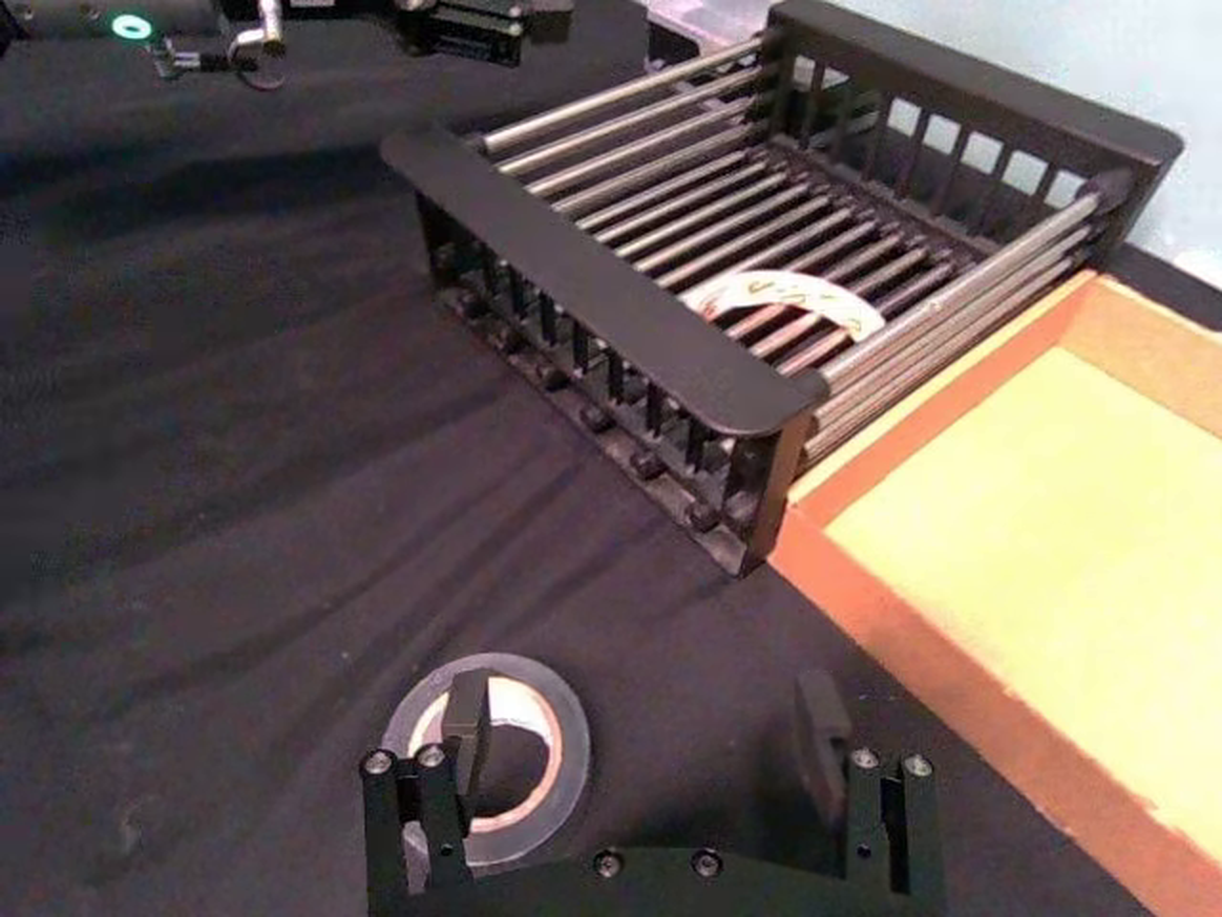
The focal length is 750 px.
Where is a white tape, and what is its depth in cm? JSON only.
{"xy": [753, 287], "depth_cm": 35.2}
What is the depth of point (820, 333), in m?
0.354
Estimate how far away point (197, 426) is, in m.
0.325
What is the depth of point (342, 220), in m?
0.427
